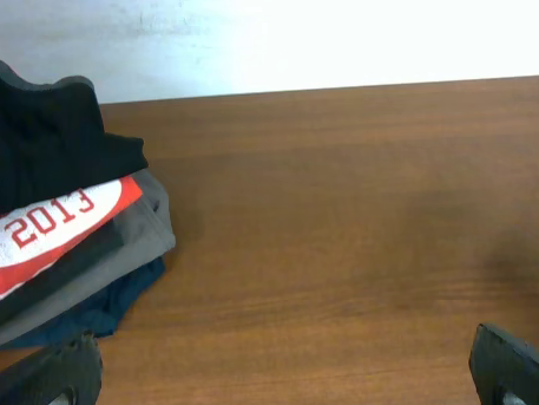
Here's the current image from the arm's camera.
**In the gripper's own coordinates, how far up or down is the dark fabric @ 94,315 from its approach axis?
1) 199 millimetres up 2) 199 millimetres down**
2)

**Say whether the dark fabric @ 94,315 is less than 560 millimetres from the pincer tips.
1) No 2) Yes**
2)

